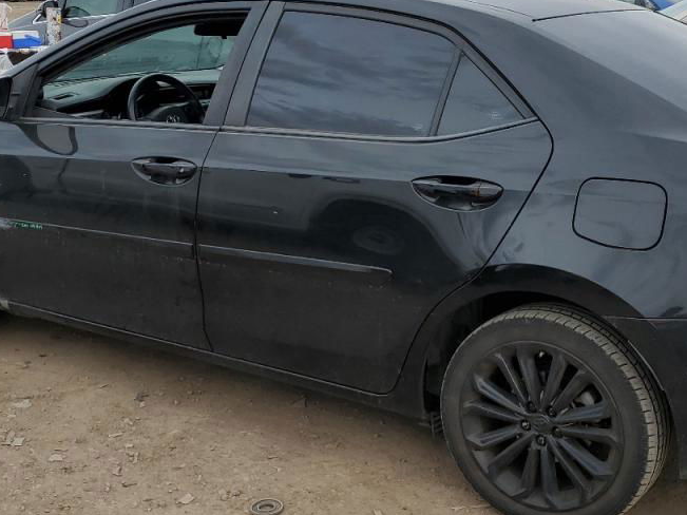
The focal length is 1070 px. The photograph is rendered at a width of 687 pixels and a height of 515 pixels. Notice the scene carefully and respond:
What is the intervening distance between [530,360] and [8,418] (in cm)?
218

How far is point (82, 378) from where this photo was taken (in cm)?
462

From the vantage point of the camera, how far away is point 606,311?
300cm

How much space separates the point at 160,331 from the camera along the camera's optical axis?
4.10 m

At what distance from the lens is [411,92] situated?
3442 millimetres

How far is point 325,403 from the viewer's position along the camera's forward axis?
14.1ft

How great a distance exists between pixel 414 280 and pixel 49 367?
6.91 ft

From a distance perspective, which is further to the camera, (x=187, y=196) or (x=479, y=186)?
(x=187, y=196)

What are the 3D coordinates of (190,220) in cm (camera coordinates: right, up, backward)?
(-54, 13, -384)

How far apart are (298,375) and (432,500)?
0.64 metres

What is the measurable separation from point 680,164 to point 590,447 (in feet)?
2.95

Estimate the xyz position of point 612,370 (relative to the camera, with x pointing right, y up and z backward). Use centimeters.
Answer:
(77, -32, -301)

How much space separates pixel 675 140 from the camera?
9.73 ft

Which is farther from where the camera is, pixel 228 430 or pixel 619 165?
pixel 228 430

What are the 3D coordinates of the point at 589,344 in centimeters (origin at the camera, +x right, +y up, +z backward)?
(71, -25, -304)

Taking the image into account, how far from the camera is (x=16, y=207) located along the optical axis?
4.44 metres

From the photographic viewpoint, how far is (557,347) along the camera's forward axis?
10.2ft

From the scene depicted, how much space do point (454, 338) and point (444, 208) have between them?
47cm

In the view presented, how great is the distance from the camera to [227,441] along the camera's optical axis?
13.1ft

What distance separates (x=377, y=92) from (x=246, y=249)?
71 centimetres

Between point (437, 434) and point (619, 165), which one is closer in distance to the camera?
point (619, 165)
